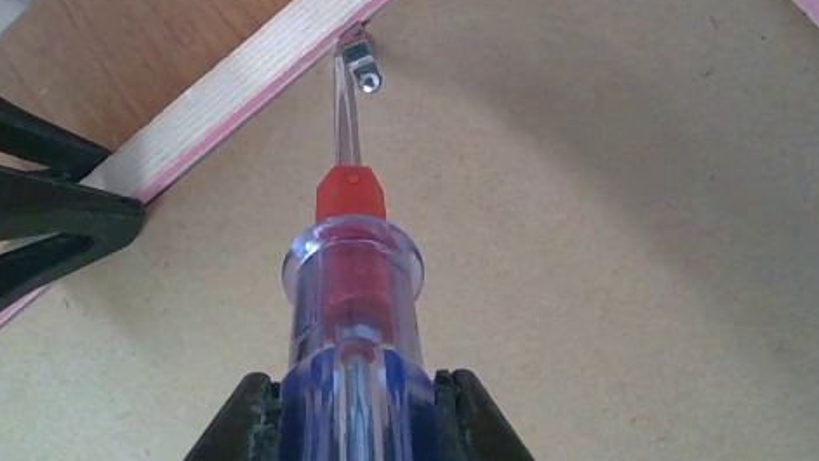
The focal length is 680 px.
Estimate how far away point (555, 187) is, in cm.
19.7
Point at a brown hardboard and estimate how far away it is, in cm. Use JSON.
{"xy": [635, 167], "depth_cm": 19.4}
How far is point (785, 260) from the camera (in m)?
0.185
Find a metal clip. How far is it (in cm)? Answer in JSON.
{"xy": [357, 51], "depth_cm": 20.4}
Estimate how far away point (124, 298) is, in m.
0.216
